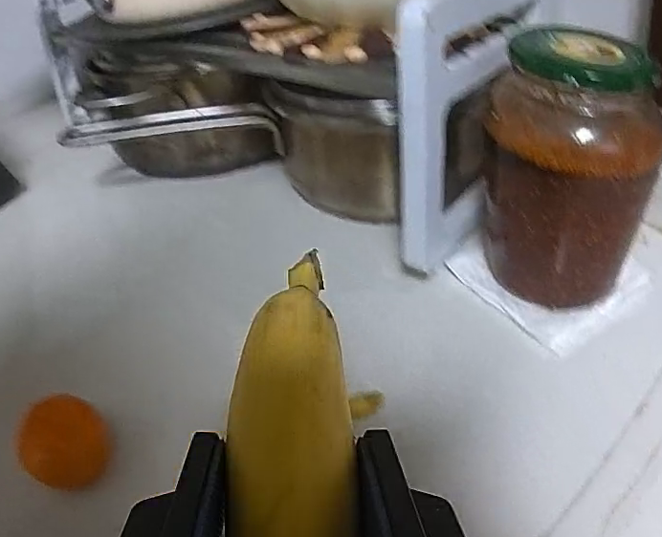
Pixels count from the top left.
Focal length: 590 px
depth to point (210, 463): 107 mm
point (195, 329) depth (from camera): 342 mm
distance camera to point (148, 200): 466 mm
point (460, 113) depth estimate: 320 mm
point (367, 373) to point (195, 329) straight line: 107 mm
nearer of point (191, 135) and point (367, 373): Point (367, 373)
